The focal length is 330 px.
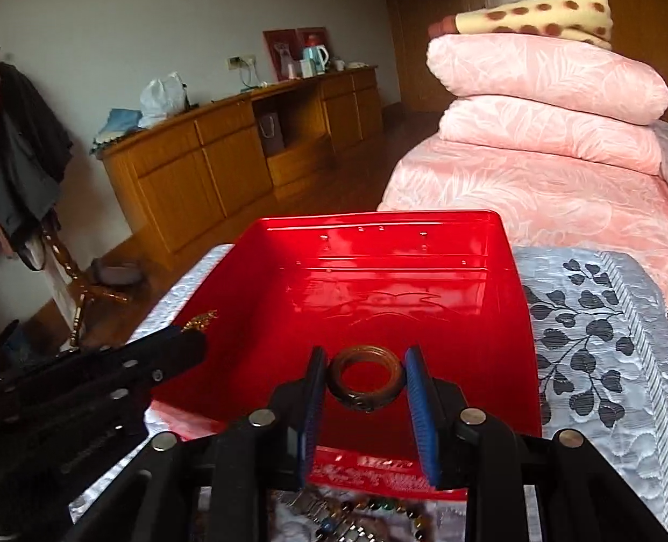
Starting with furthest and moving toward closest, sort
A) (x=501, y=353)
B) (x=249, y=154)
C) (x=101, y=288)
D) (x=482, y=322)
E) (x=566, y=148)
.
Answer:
(x=249, y=154) → (x=101, y=288) → (x=566, y=148) → (x=482, y=322) → (x=501, y=353)

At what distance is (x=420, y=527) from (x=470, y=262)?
240mm

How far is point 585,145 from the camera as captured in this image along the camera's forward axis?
581mm

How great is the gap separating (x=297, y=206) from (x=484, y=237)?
1.636 m

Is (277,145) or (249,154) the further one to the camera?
(277,145)

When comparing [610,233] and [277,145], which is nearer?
[610,233]

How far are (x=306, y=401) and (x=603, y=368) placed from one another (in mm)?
234

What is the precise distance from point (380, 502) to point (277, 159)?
190.1 centimetres

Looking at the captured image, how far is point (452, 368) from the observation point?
0.738 ft

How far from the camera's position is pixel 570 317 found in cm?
22.9

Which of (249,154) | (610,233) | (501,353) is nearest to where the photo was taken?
(501,353)

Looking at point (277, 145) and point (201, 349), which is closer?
point (201, 349)

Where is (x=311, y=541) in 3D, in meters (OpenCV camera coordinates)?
(-0.018, 0.157, 0.144)

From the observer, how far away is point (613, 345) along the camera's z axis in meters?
0.191

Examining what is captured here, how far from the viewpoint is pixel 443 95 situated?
3.273 meters

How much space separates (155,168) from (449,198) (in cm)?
128.0

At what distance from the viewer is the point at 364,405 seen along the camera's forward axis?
108 millimetres

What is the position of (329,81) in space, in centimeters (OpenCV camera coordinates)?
(-5.9, -132.6, 205.5)

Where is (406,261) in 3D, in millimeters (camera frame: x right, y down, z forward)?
(72, -10, 324)

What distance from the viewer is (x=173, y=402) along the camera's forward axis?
8.47 inches

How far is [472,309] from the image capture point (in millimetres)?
269

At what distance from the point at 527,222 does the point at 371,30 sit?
3.476 meters

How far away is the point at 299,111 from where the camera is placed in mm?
2136
